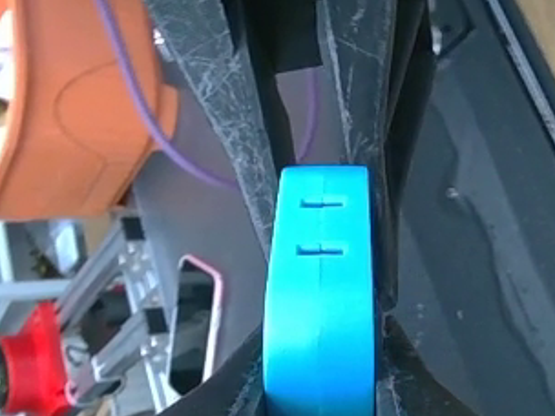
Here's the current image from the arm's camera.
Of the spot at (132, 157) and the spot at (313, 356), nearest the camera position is the spot at (313, 356).
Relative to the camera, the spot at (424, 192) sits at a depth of 50.0 centimetres.
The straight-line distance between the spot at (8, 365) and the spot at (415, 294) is 69.7 centimetres.
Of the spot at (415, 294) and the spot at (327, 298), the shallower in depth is the spot at (327, 298).
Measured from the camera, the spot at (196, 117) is 76.4 centimetres away.
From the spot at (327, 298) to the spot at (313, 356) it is 1.0 centimetres.
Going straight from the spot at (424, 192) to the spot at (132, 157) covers 39.9 centimetres.
